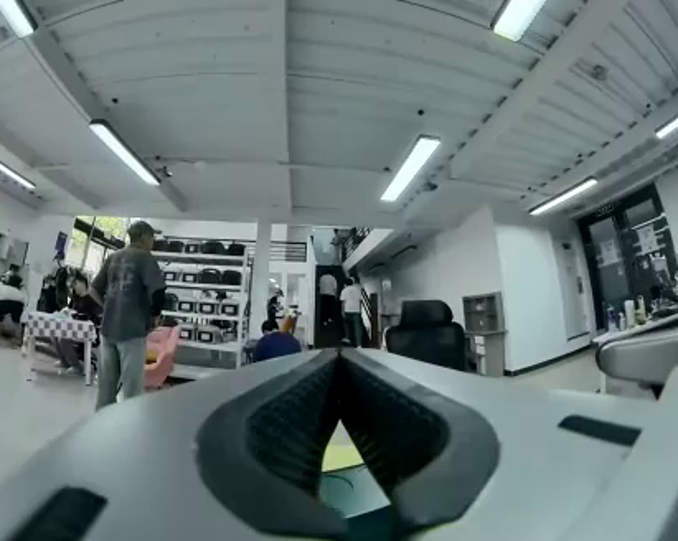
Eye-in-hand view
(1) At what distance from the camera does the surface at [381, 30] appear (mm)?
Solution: The depth is 1162 millimetres.
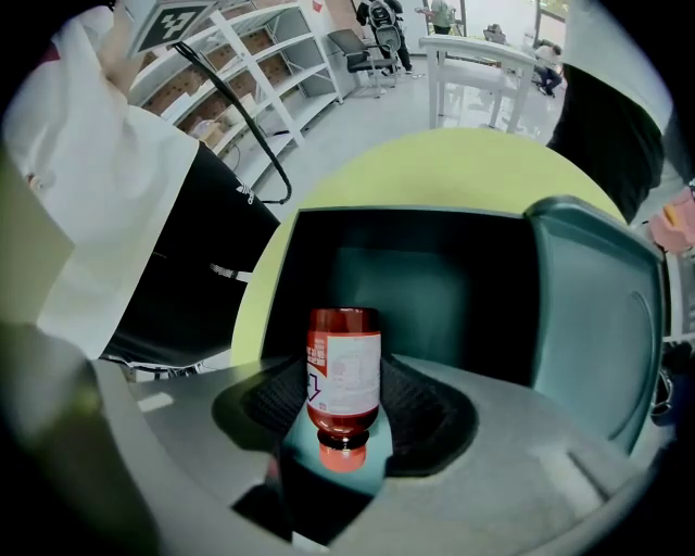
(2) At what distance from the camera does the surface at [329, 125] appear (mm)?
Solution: The depth is 1477 millimetres.
